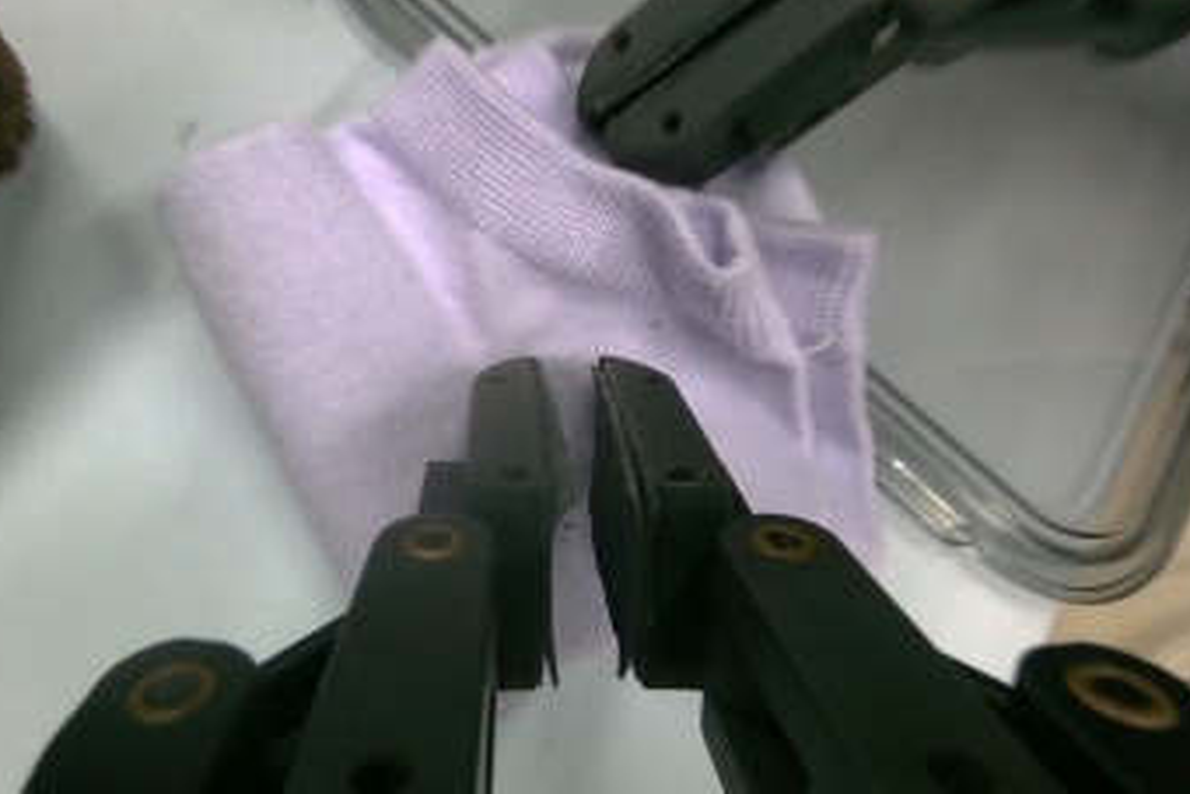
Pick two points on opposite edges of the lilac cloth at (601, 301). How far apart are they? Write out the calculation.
True size ≈ 8.5 cm
Endpoints: (203, 312), (861, 294)
Apparent size = √((861 - 203)² + (312 - 294)²) = 658 px
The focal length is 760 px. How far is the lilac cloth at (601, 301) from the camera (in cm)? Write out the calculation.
Distance from the camera = focal length × true size / apparent size = 760 × 8.5 / 658 = 9.8 cm
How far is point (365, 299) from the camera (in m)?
0.09
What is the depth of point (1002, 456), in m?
0.14
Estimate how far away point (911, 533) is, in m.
0.14
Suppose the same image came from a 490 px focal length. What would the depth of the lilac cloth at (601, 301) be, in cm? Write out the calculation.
Distance from the camera = focal length × true size / apparent size = 490 × 8.5 / 658 = 6.3 cm
